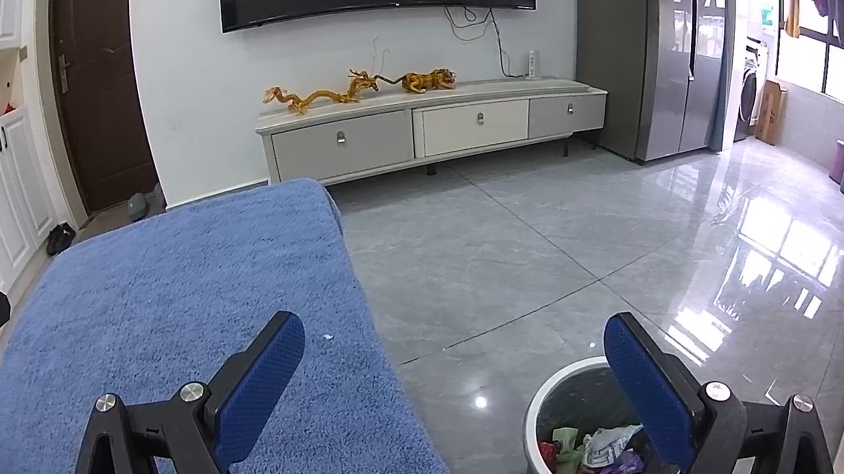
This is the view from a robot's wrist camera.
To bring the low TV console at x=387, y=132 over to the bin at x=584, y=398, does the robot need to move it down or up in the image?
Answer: Down
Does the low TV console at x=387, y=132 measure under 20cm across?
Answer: No
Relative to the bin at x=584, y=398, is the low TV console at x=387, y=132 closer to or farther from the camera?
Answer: Farther
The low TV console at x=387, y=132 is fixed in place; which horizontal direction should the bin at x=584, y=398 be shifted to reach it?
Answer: Left
